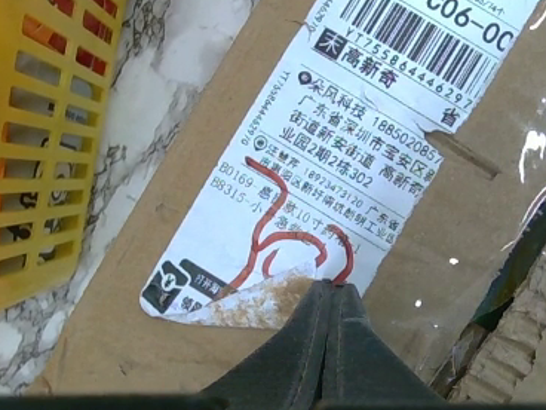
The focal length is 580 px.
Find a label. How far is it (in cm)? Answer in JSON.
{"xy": [319, 179], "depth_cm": 14.9}
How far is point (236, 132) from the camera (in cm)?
15.0
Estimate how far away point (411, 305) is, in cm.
14.7
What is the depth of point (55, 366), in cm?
15.0
